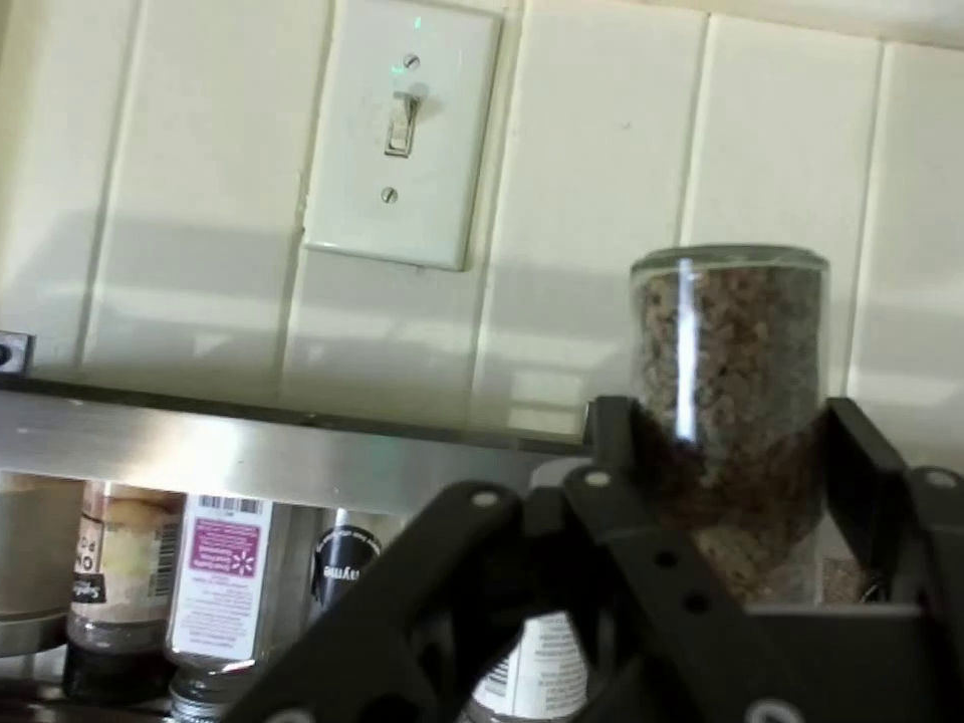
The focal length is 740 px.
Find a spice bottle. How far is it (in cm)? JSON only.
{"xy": [730, 299], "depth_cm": 14.4}
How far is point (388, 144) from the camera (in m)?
0.320
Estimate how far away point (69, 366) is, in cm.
31.6
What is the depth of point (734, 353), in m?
0.144
